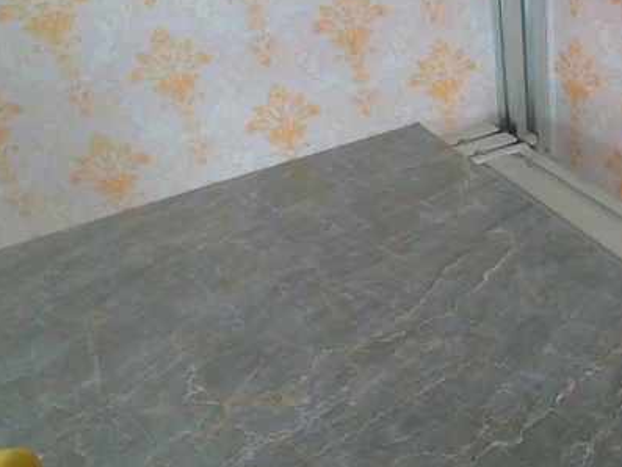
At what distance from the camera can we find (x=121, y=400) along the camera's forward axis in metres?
0.304

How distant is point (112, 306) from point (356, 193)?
7.20 inches

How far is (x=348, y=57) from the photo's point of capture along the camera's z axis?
503mm

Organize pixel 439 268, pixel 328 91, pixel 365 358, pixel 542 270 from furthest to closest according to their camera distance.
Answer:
pixel 328 91, pixel 439 268, pixel 542 270, pixel 365 358

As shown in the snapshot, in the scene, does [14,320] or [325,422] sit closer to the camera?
[325,422]

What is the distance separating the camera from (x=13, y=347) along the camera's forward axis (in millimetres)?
368

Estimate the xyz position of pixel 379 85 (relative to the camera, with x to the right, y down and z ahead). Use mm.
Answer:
(59, -125, 519)

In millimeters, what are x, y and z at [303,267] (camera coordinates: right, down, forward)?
(-4, 21, 375)

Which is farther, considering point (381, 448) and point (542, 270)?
point (542, 270)

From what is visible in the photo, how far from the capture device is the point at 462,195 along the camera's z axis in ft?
1.349

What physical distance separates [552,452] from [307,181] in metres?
0.303

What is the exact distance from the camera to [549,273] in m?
0.316

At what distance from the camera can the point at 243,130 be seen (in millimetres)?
507

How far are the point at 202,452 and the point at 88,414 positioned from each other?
7.2 centimetres

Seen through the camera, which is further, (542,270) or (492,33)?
(492,33)

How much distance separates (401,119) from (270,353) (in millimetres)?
295

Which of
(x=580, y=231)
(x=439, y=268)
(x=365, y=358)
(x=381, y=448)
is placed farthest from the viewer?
(x=580, y=231)

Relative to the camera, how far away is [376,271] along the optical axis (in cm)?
35.4

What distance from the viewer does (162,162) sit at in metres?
0.502

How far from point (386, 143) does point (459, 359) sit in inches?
10.87

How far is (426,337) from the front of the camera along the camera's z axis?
29.4 cm

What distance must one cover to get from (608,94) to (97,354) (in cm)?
39.5

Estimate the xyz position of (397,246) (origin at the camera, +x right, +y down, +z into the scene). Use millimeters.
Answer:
(53, 8, 371)
